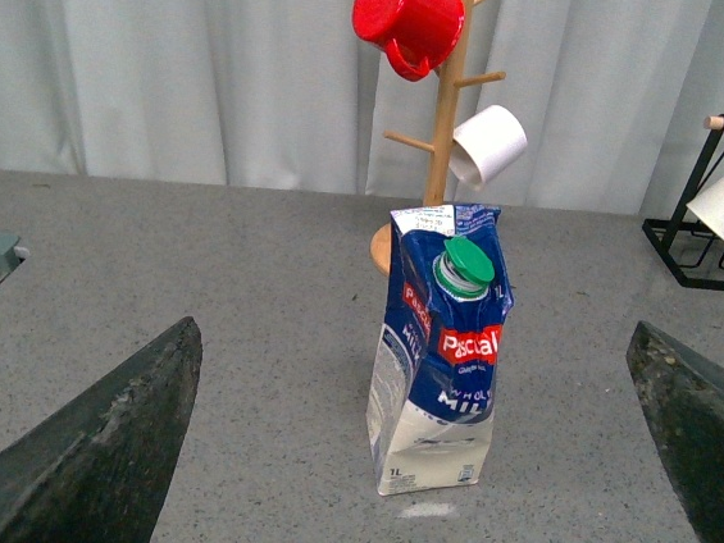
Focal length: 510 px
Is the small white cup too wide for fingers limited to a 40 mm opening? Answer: Yes
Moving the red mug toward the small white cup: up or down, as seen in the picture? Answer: down
